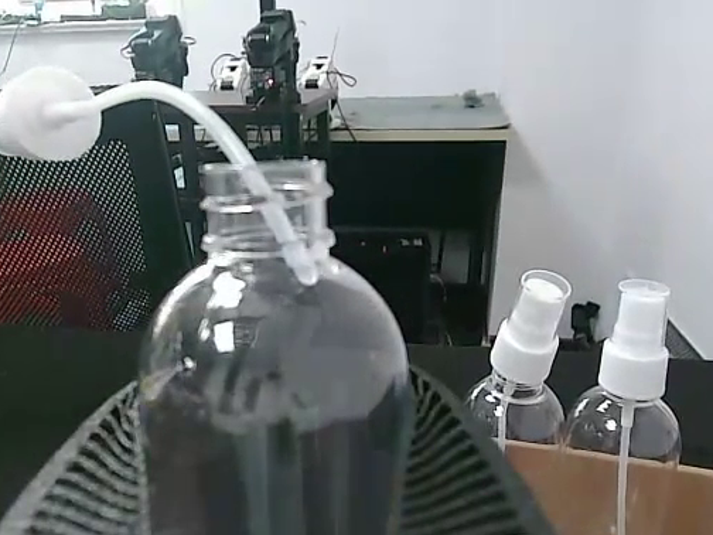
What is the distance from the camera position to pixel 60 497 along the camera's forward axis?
8.8cm

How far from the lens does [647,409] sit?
0.286m

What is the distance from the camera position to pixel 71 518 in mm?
86

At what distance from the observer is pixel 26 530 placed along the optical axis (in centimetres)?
8.1

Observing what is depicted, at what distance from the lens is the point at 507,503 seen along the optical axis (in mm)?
92
